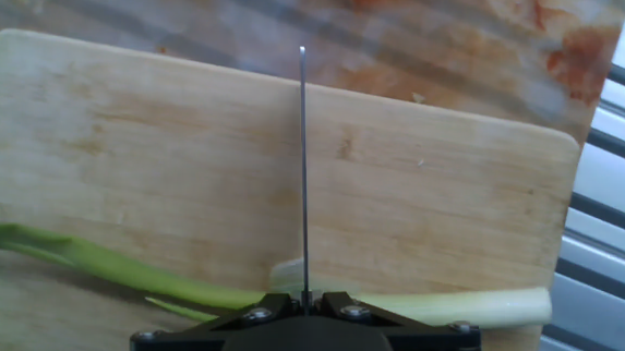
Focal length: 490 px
**Question:** Between the spot at (x=191, y=53) and the spot at (x=127, y=276), how far is it? (Unit: mm) Tell me briefly.
**Answer:** Around 133mm, point to point.

**Question:** What's the camera depth reading for the spot at (x=20, y=235)? (Unit: mm) Tell me briefly.
**Answer:** About 276mm.

**Question:** Estimate depth: the spot at (x=39, y=108). (Unit: mm) Tell me briefly.
**Answer:** I'd estimate 277mm.

**Question:** In three-dimensional space, how far apart are the spot at (x=39, y=108) and the spot at (x=20, y=235)? (Unit: mm) Tell me briefly.
**Answer:** I'd say 72mm.

**Question:** How far away from the viewer does the spot at (x=127, y=276) sit? (Unit: mm) Tell me briefly.
**Answer:** I'd say 279mm.

**Question:** Let me know the depth of the spot at (x=191, y=53). (Unit: mm) Tell me briefly.
**Answer:** Roughly 291mm from the viewpoint.

**Question:** distance from camera to the spot at (x=146, y=61)? (Unit: mm) Tell me briefly.
**Answer:** It's about 275mm away.

